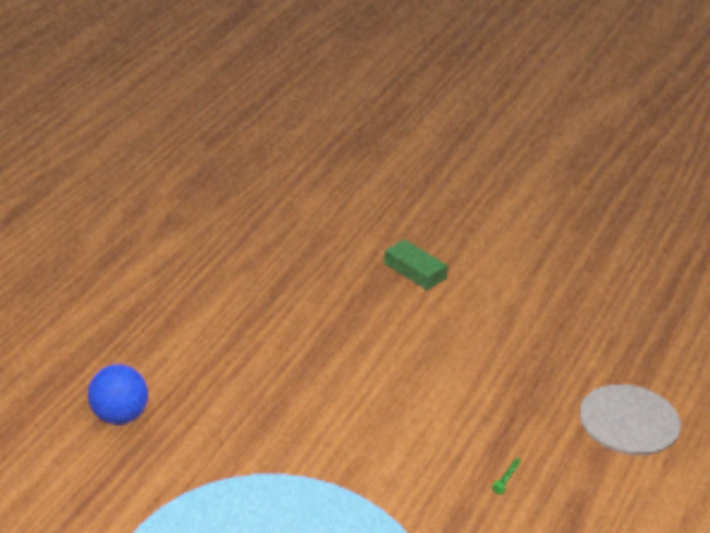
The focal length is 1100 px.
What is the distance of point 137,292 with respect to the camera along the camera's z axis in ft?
3.85

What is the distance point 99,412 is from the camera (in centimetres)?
98.8

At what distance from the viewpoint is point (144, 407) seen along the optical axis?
1007 mm

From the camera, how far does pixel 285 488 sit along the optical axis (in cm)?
94.4

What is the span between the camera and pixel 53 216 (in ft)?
4.21

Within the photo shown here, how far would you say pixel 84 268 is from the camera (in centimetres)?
120.4

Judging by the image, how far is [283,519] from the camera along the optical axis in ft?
3.04
